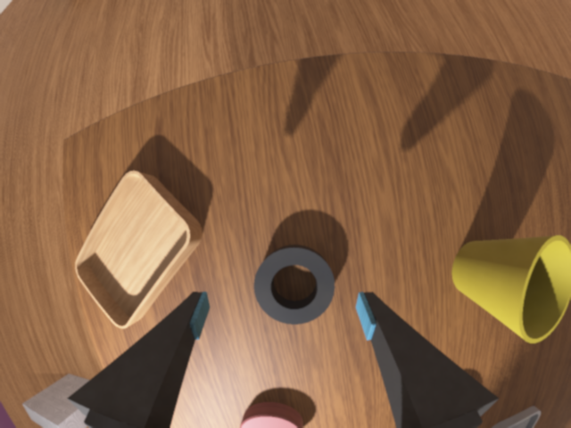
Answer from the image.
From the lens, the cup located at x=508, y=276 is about 4.0 inches away.
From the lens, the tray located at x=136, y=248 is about 7.5 inches away.
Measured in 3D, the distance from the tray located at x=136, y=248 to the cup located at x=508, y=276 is 10.7 inches.
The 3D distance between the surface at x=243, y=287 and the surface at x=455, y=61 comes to 11.4 inches.
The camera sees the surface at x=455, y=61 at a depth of 7.0 inches.
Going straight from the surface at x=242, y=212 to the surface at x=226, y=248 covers 1.2 inches.
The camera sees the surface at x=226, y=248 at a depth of 7.4 inches.
